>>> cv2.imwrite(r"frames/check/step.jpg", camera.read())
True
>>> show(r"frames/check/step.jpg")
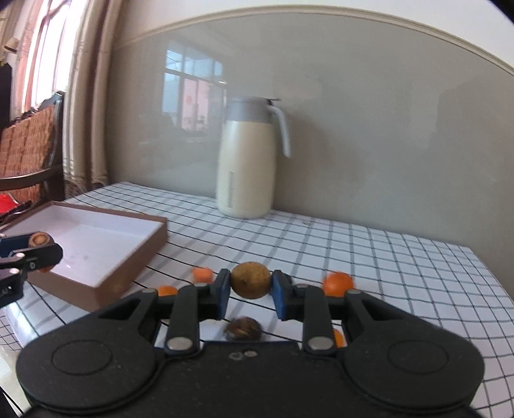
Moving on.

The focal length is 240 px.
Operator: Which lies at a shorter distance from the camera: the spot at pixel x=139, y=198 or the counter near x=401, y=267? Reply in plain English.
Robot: The counter near x=401, y=267.
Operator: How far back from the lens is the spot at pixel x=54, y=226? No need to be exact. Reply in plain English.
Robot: About 40 centimetres.
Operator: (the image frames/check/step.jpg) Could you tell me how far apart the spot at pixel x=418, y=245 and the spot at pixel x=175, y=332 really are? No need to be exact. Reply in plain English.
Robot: 57 centimetres or so.
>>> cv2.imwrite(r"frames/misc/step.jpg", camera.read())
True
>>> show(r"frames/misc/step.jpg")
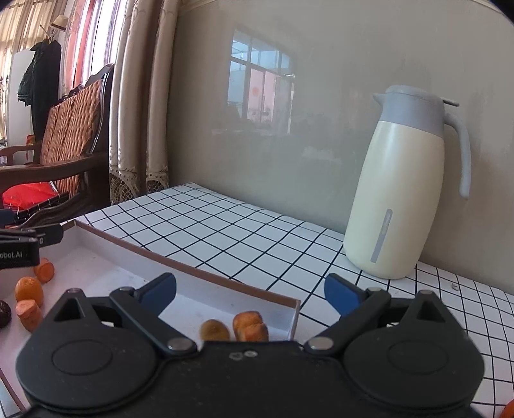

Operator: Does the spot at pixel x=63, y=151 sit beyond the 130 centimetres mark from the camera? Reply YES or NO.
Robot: NO
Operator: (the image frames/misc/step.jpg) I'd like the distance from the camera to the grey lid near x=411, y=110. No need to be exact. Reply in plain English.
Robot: Looks like 23 centimetres.
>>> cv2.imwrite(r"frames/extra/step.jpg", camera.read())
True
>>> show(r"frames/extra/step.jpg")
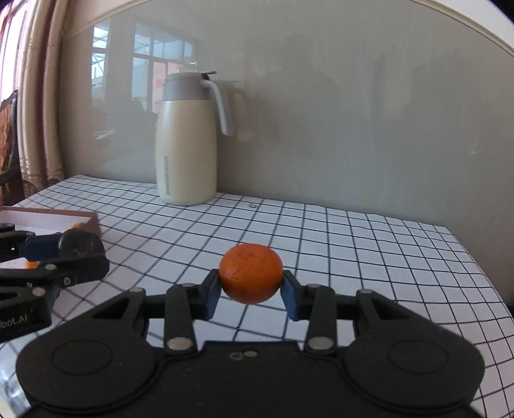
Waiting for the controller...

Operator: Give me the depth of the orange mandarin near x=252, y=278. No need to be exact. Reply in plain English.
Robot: The orange mandarin near x=252, y=278 sits about 13 centimetres away.
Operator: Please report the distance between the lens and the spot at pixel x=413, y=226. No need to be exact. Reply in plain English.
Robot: Its depth is about 45 centimetres.
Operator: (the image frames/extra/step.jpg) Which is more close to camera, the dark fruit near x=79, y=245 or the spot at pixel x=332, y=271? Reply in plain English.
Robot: I'd say the dark fruit near x=79, y=245.
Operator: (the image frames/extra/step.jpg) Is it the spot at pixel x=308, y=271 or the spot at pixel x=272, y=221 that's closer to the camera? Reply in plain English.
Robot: The spot at pixel x=308, y=271 is closer.
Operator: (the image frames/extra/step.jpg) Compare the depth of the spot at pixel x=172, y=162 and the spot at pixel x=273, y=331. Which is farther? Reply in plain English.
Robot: The spot at pixel x=172, y=162 is further away.
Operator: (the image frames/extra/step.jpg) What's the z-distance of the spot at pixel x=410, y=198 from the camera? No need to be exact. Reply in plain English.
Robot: Approximately 47 centimetres.
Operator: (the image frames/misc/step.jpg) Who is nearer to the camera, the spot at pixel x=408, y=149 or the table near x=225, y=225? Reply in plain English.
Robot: It looks like the spot at pixel x=408, y=149 is nearer.
